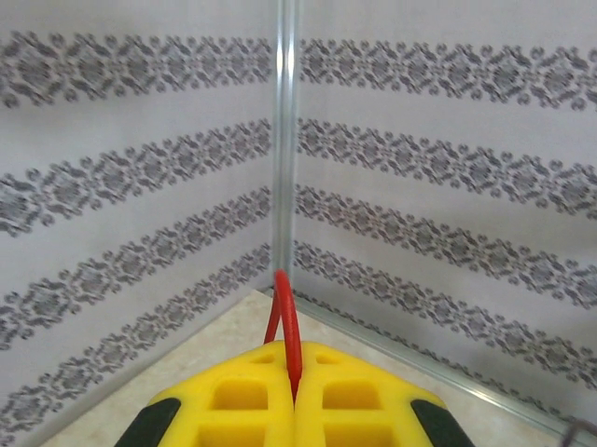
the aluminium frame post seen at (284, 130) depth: 71.1 centimetres.
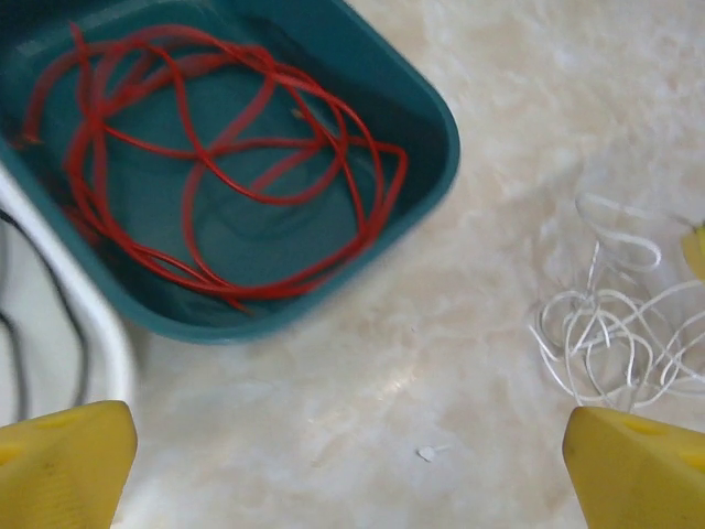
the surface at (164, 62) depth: 24.9 centimetres.
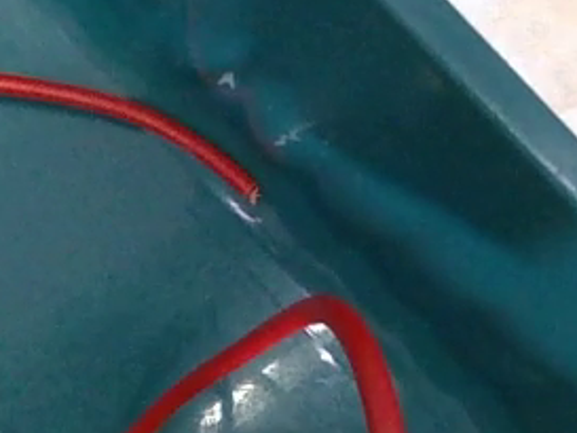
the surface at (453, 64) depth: 8.2 centimetres.
